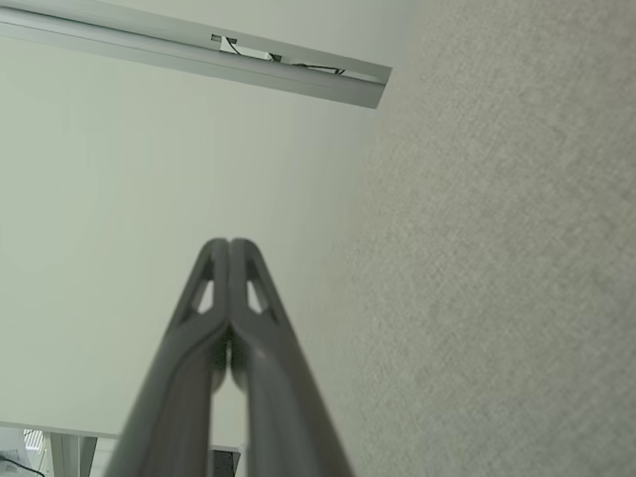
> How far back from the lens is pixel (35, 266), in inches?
30.9 inches
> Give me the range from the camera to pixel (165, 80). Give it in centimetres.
62.1 centimetres
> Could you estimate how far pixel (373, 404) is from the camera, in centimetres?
29.5 centimetres
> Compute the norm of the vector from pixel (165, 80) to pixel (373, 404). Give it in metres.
0.521 metres
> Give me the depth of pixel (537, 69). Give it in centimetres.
21.1 centimetres
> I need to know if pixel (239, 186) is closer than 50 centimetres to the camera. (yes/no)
no
